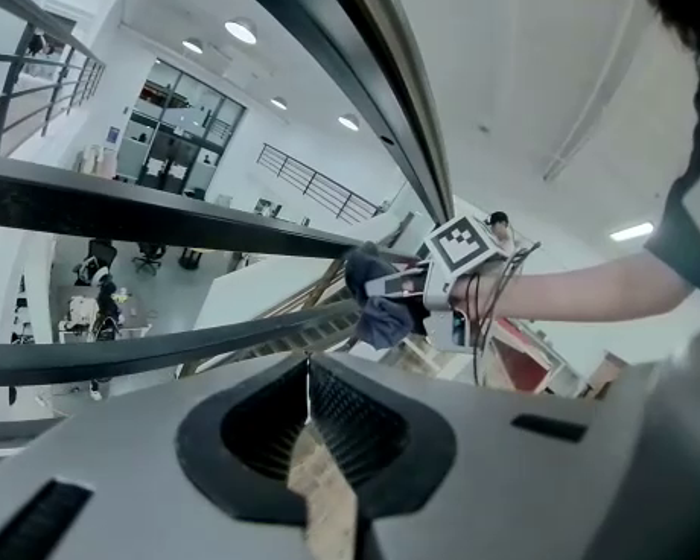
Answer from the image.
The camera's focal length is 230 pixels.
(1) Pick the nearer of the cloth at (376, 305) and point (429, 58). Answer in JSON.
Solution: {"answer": "cloth at (376, 305)"}
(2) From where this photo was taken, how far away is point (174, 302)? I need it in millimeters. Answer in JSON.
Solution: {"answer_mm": 3921}
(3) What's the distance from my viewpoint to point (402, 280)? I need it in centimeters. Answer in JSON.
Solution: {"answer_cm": 32.8}
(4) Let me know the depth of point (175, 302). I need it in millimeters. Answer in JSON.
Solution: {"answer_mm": 3965}
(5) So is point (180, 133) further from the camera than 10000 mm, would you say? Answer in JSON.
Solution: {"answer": false}
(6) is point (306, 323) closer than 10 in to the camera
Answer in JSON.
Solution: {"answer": false}
